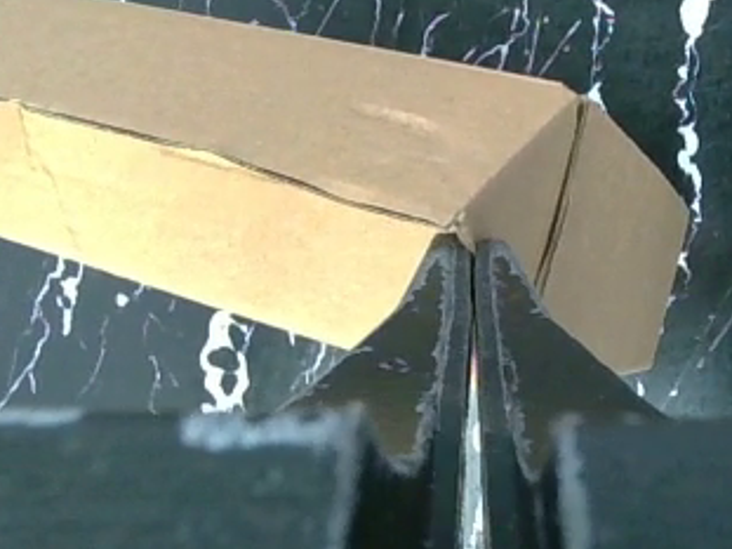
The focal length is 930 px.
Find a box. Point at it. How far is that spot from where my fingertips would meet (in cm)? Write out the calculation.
Where the fingertips would meet: at (471, 260), depth ≈ 14.9 cm
Box: at (267, 175), depth ≈ 17.2 cm
Forward = object depth - fingertip depth = 17.2 - 14.9 = 2.3 cm
Right of the fingertips ≈ -3.8 cm
Down from the fingertips ≈ -1.3 cm
Total distance = √(forward² + right² + down²) = √(2.3² + (-3.8)² + (-1.3)²) = 4.6 cm
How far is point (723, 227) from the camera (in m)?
0.34
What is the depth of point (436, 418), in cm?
7.9
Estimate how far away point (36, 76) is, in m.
0.20
